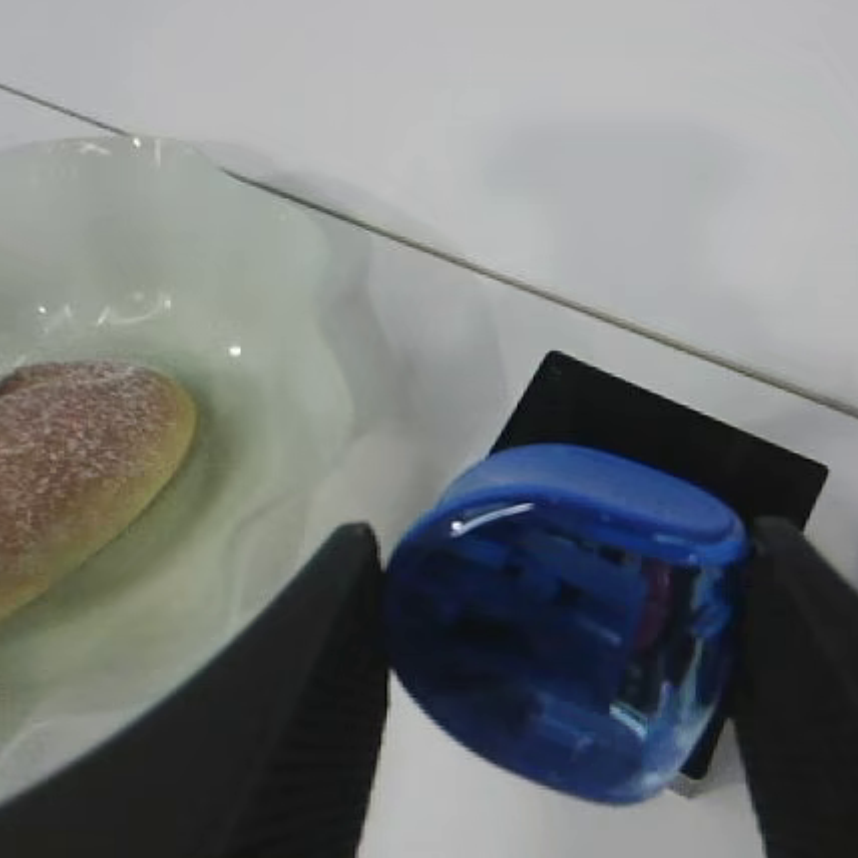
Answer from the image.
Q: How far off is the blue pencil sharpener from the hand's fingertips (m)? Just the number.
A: 0.011
